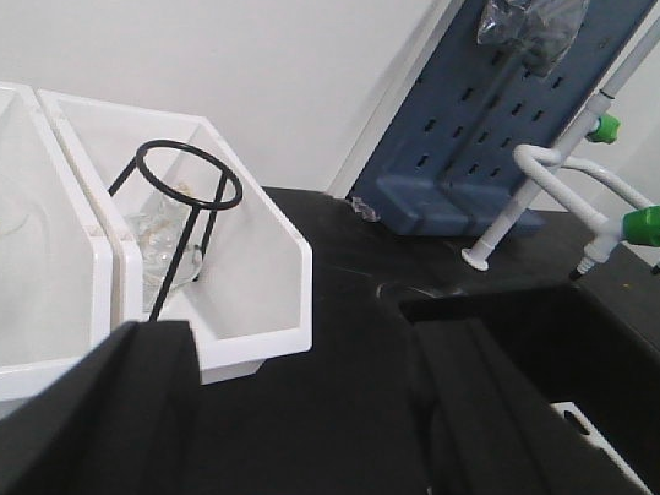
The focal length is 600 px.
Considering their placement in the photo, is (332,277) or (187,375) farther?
(332,277)

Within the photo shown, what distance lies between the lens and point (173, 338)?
4.16 inches

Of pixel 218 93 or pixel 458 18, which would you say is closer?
pixel 218 93

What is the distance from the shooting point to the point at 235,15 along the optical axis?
0.563m

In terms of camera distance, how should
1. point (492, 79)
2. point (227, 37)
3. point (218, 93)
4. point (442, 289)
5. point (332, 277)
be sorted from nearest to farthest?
point (227, 37) → point (218, 93) → point (332, 277) → point (442, 289) → point (492, 79)

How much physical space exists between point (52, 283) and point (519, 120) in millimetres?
772

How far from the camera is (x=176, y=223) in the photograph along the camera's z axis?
444mm

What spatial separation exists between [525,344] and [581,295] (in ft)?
0.557

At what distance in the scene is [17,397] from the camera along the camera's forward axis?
30.6 cm

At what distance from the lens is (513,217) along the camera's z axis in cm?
84.3

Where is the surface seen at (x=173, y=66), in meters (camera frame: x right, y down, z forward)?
(-0.150, -0.173, 0.563)

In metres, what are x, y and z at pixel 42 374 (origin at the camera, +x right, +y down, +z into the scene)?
(-0.149, 0.065, 0.312)

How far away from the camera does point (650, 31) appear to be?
71.2cm

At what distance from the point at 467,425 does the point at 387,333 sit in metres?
0.552

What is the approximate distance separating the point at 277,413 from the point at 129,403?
0.395 metres

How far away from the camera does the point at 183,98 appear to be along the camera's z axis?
59.5 centimetres

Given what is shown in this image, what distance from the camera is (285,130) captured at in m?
0.710

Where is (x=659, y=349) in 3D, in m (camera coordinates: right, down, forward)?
(0.508, 0.156, 0.978)

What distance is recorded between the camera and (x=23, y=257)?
37.0cm

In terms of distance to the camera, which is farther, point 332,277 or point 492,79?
point 492,79

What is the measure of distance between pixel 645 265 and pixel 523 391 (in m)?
1.392

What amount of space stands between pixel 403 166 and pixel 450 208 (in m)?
0.094

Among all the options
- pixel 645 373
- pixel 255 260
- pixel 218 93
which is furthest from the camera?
pixel 645 373
